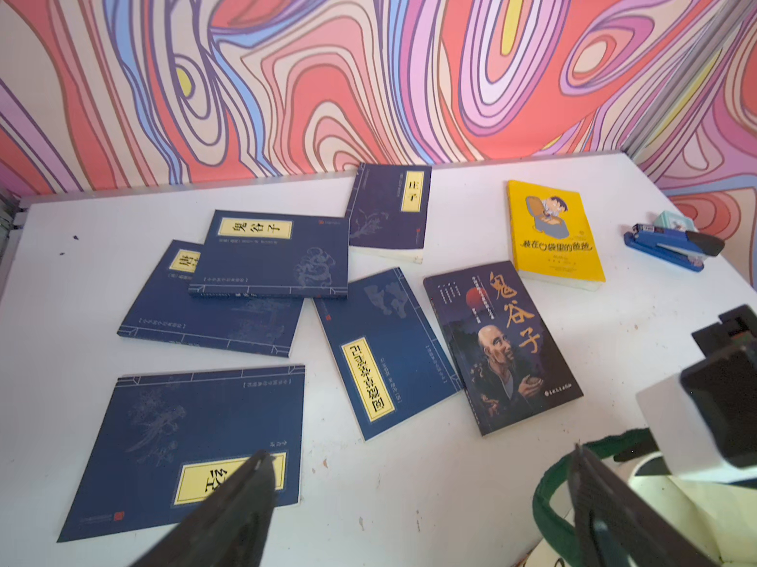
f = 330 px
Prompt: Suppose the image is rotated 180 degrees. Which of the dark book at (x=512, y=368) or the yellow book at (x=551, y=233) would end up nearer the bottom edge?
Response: The yellow book.

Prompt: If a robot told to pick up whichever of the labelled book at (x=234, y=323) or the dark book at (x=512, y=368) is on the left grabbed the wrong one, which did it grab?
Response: The dark book.

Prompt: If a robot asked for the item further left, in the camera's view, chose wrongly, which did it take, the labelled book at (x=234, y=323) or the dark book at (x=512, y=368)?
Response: The dark book.

